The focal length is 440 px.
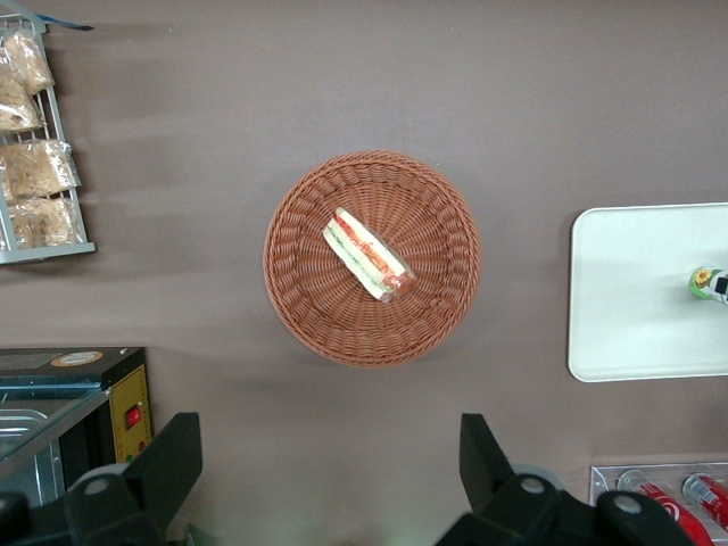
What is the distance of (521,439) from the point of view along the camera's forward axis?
67.5 cm

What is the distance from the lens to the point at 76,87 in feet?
1.887

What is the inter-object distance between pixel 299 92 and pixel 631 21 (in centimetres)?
45.0

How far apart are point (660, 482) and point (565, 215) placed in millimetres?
452

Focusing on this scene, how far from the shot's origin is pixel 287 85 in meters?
0.585

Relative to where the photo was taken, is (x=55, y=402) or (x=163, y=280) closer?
(x=55, y=402)

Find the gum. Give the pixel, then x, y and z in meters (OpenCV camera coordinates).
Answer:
[708,283], at (0.466, 0.007, 0.599)

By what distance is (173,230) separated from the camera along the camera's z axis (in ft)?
2.008

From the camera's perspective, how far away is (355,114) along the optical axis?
23.36 inches

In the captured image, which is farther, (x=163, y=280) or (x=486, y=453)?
(x=163, y=280)

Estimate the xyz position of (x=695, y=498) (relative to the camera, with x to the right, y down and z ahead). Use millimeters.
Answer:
(492, 329, 659)

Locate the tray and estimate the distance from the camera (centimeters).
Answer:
(638, 296), 63.8 centimeters

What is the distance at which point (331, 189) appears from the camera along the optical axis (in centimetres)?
58.1

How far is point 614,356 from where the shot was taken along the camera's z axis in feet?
2.135

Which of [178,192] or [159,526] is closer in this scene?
[159,526]

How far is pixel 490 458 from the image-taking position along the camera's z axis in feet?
0.377

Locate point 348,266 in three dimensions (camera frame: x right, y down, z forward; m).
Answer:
(-0.025, -0.016, 0.586)

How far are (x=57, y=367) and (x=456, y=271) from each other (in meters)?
0.524

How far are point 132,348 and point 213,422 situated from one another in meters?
0.162
